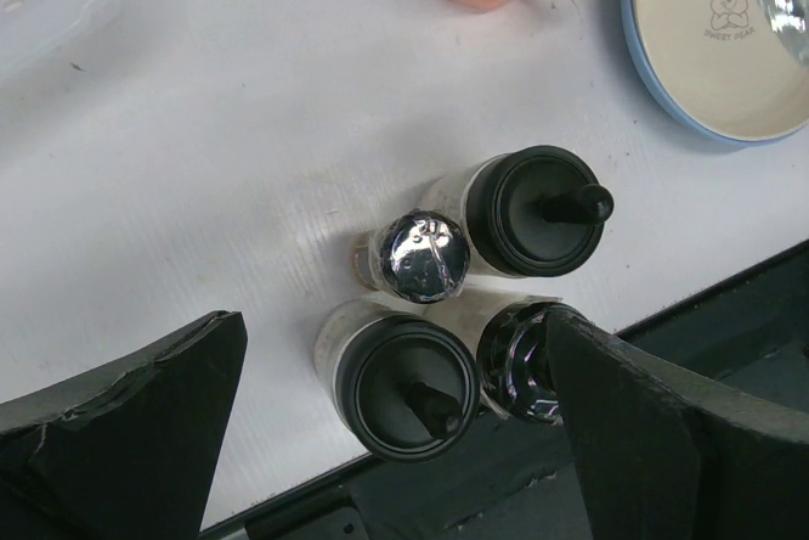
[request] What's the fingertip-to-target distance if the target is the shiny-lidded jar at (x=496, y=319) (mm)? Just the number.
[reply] 113
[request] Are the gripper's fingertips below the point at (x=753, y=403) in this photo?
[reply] No.
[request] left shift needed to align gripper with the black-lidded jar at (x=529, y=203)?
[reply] No.
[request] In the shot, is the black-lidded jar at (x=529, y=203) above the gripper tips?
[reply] Yes.
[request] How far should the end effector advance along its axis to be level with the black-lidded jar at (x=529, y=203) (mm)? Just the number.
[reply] 89
